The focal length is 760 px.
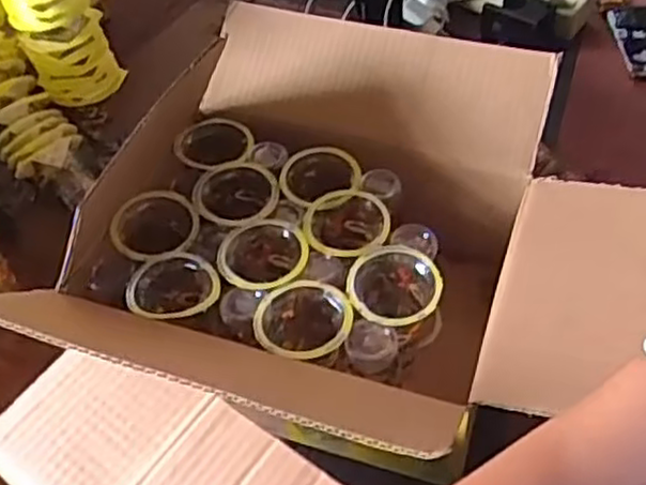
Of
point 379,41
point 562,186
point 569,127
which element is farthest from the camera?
point 569,127

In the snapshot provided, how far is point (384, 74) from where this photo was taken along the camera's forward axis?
0.722 metres

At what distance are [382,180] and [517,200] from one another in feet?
0.411

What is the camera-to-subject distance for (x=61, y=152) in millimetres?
776

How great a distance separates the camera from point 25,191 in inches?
33.57

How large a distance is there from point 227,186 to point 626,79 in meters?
0.572

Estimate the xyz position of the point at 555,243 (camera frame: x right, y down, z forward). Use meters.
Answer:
(0.185, 0.001, 0.599)

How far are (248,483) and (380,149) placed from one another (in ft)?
1.086

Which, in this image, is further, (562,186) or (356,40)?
(356,40)

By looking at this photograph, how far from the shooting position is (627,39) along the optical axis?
3.337 feet

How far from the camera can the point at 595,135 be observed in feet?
3.026

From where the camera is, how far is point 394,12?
39.93 inches

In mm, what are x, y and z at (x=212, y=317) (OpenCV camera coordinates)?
(-87, 58, 611)

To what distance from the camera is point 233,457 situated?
1.642 ft

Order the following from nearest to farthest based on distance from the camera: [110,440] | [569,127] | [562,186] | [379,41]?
1. [110,440]
2. [562,186]
3. [379,41]
4. [569,127]

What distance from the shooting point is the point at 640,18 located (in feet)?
3.427

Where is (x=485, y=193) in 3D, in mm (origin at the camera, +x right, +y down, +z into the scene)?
(150, -46, 699)

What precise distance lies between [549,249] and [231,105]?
1.091ft

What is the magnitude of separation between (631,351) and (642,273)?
3.01 inches

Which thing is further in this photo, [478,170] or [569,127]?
[569,127]

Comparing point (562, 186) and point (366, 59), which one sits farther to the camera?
point (366, 59)

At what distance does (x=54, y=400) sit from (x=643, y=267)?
438mm

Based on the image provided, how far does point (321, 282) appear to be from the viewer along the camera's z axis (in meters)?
0.619
